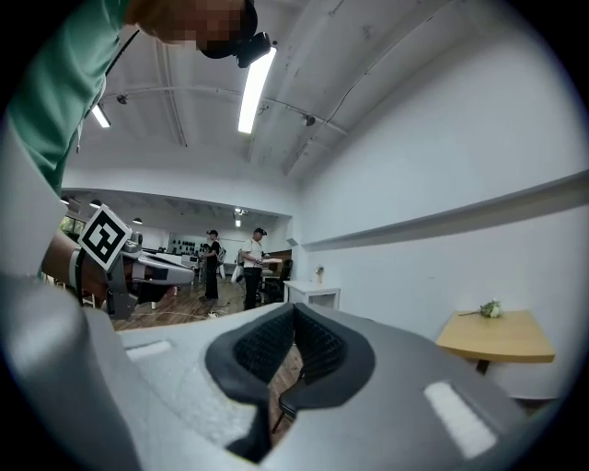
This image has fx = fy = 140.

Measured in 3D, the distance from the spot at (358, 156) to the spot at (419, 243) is 1.37 m.
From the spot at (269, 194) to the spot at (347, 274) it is 2.34 m.
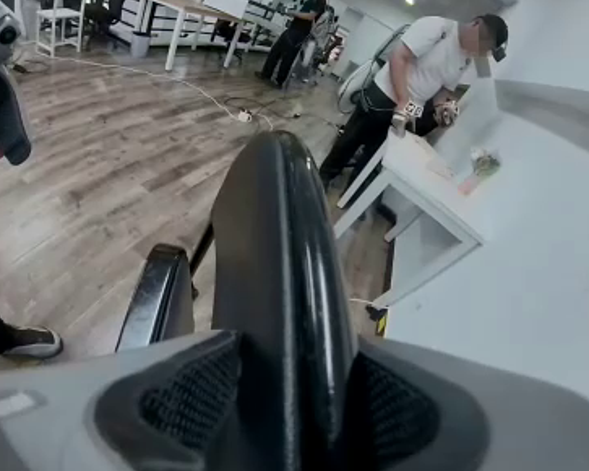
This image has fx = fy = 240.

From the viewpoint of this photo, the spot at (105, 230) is 0.99 m away.
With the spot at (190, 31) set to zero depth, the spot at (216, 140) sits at -1.10 m.
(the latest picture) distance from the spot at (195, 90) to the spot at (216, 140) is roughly 0.98 m
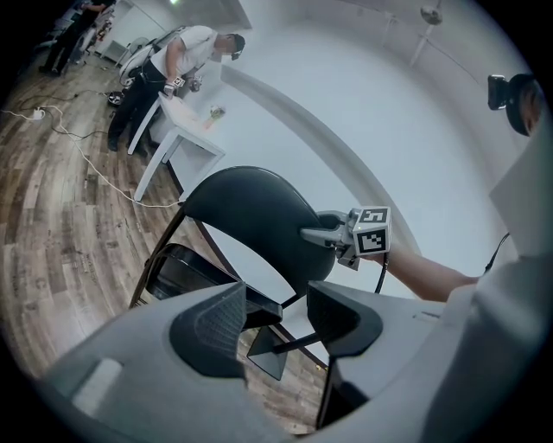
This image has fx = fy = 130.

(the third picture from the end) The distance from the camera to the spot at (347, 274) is 1.85 m.
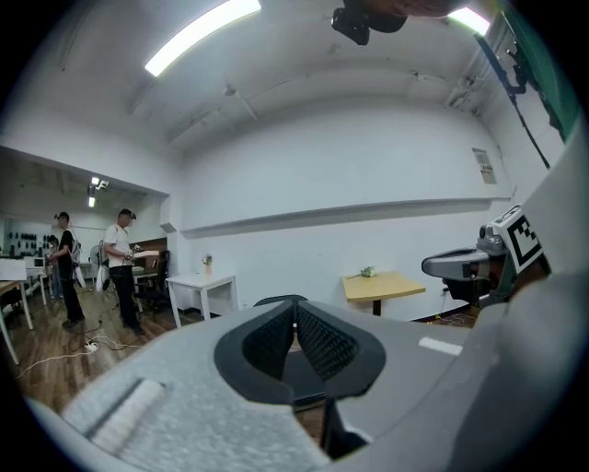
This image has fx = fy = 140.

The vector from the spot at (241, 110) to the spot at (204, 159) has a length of 1.04 m.
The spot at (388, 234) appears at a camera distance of 1.40 m.
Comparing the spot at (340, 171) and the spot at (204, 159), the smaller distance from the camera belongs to the spot at (340, 171).
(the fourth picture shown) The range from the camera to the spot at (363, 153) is 1.42 m.
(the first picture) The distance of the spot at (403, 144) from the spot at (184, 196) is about 3.59 m.
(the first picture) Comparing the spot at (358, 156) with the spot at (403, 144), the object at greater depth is the spot at (358, 156).
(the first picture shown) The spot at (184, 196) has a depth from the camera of 2.29 m.
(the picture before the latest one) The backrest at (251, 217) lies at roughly 0.29 m from the camera.
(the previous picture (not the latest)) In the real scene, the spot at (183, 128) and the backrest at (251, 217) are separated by 0.94 m, point to point.
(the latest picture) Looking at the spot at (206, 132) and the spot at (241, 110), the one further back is the spot at (206, 132).
